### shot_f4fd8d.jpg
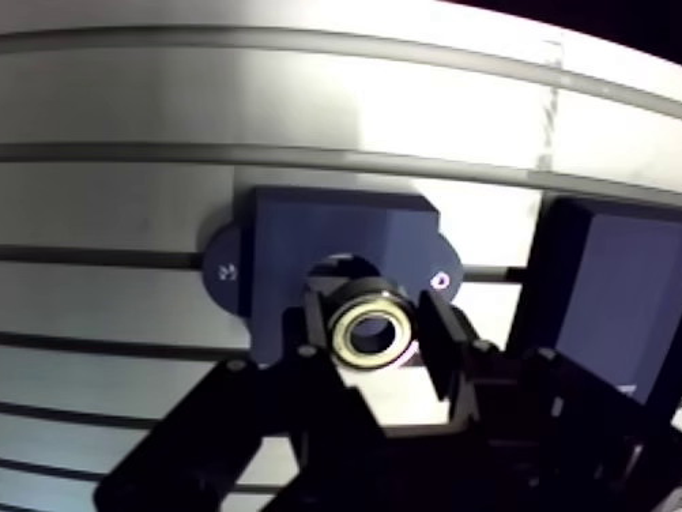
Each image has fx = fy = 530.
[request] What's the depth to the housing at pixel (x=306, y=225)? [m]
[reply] Estimated at 0.205 m.
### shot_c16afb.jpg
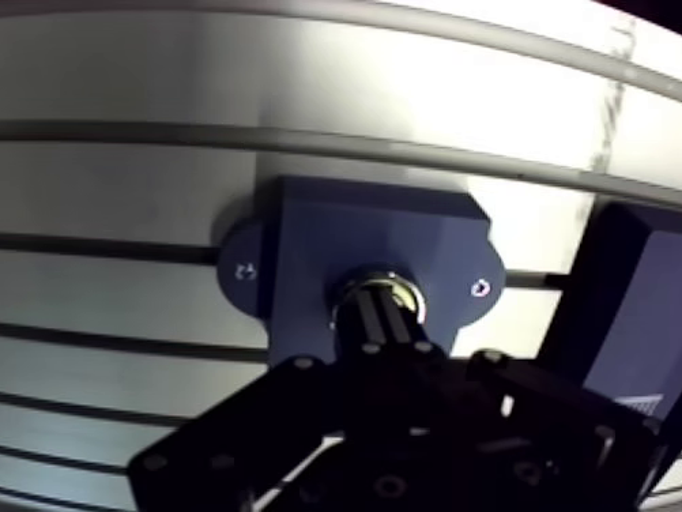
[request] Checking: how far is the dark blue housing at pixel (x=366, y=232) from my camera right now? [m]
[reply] 0.179 m or so.
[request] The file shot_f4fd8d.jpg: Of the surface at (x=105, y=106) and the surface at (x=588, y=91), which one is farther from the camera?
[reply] That would be the surface at (x=588, y=91).
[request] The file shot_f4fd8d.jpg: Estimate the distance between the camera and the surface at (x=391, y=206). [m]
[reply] It's 0.212 m away.
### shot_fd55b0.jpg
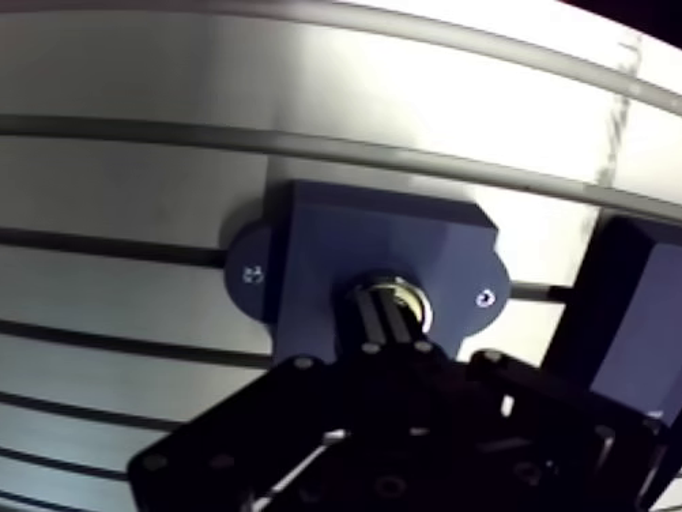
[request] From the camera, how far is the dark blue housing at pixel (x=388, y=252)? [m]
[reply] Around 0.183 m.
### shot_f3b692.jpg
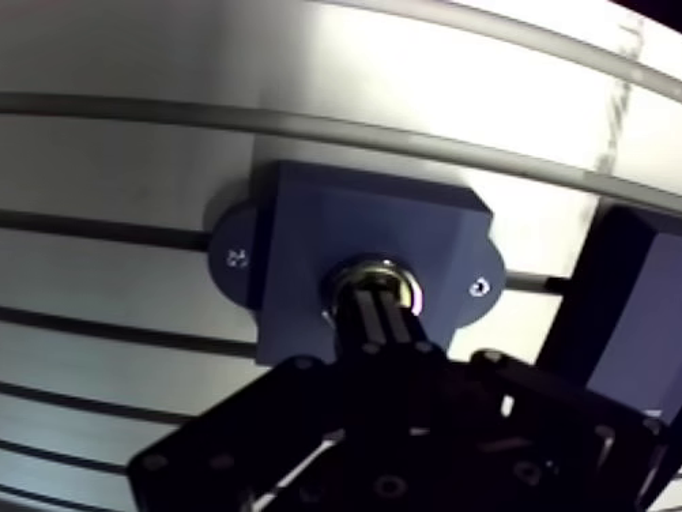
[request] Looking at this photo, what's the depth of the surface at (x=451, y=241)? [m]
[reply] Its depth is about 0.179 m.
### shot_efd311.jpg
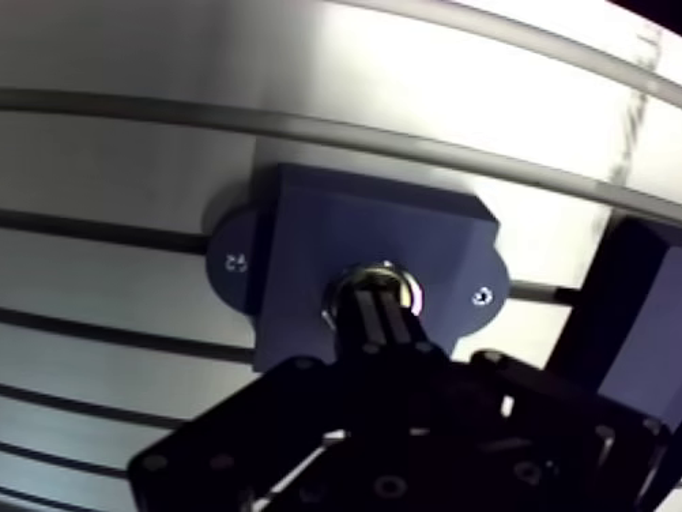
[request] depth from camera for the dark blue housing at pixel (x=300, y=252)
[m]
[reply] It's roughly 0.174 m from the lens.
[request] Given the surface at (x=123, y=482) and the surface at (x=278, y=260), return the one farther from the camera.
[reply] The more distant is the surface at (x=123, y=482).
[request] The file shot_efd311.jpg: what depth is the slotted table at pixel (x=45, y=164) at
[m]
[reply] The camera is 0.170 m from the slotted table at pixel (x=45, y=164).
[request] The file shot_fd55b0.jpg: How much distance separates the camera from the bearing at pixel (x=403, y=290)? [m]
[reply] About 0.182 m from the camera.
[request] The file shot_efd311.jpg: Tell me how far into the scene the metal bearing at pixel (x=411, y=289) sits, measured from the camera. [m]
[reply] Somewhere near 0.181 m.
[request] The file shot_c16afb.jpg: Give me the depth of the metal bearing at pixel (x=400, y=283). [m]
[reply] Around 0.184 m.
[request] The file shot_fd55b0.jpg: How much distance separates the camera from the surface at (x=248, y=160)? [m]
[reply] Its depth is about 0.188 m.
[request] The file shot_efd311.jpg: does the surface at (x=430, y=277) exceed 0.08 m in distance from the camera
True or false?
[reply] True.
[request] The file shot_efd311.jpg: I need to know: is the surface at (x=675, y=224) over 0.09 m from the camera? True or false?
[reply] True.
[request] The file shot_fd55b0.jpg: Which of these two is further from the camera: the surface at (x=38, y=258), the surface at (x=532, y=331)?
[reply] The surface at (x=532, y=331) is further.
